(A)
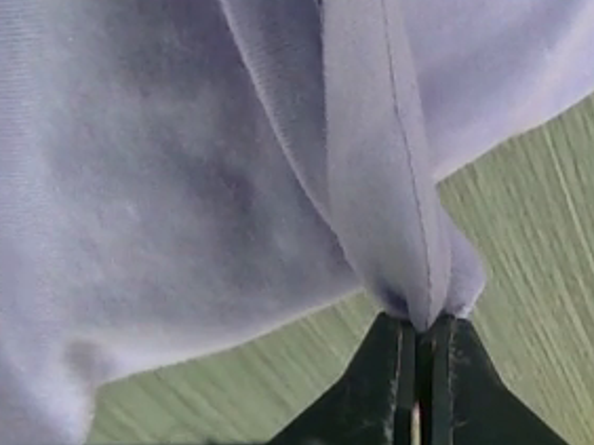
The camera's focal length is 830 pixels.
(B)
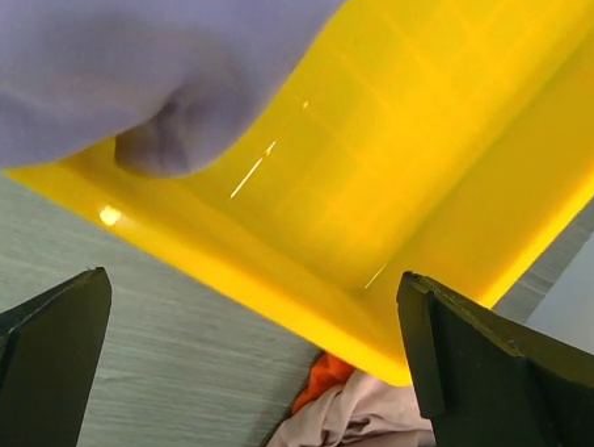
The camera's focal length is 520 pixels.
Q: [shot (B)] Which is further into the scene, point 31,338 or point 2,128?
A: point 2,128
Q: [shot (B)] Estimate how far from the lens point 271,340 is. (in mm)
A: 298
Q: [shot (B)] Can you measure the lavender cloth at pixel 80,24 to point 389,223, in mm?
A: 214
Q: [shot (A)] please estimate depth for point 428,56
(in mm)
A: 176
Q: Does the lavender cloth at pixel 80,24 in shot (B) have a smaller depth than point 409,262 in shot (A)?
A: yep
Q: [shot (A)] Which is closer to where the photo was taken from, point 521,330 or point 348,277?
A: point 348,277
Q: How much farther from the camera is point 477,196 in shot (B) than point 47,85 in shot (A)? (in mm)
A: 128
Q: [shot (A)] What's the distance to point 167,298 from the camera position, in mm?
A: 181
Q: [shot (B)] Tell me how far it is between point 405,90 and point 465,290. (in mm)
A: 106
